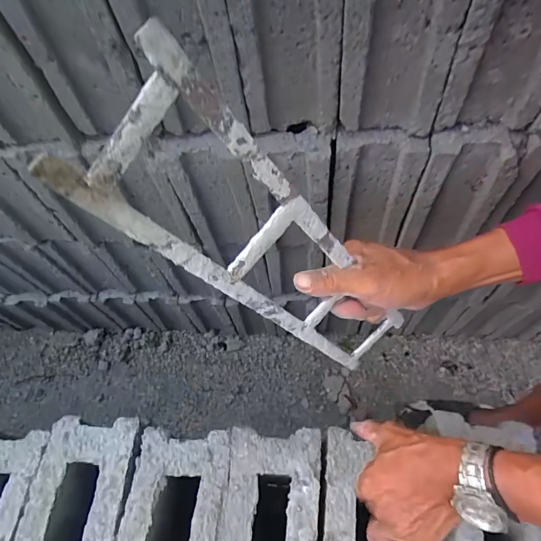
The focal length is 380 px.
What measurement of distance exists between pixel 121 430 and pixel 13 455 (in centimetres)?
11.7

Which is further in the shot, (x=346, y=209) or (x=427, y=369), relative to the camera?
(x=427, y=369)

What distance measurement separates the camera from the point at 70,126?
41.3 cm

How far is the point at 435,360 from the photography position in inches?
34.62

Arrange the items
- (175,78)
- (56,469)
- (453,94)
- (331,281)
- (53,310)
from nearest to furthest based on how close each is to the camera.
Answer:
(175,78)
(331,281)
(453,94)
(56,469)
(53,310)

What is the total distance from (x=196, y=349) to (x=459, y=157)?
72.5cm

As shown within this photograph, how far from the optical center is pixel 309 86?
0.376 metres

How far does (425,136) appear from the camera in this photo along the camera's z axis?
396mm

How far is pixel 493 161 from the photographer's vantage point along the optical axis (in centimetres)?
40.6

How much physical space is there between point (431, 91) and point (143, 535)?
50.3 cm

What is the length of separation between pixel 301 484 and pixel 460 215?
0.377 metres

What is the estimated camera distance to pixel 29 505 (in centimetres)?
38.3

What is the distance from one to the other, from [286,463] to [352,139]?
1.172 feet

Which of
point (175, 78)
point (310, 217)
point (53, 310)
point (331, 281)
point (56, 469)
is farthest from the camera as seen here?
point (53, 310)

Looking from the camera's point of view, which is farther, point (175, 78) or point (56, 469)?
point (56, 469)

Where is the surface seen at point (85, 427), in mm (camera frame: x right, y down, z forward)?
(-207, 176, 420)

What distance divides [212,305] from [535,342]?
2.461 feet

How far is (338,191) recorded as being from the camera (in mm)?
461

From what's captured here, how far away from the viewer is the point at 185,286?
745 millimetres

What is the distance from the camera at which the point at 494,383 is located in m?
0.842

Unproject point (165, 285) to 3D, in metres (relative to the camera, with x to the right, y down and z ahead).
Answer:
(-0.205, 0.028, 0.736)

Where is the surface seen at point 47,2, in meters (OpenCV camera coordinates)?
(-0.184, -0.222, 0.310)

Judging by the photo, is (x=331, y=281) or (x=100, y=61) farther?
(x=100, y=61)
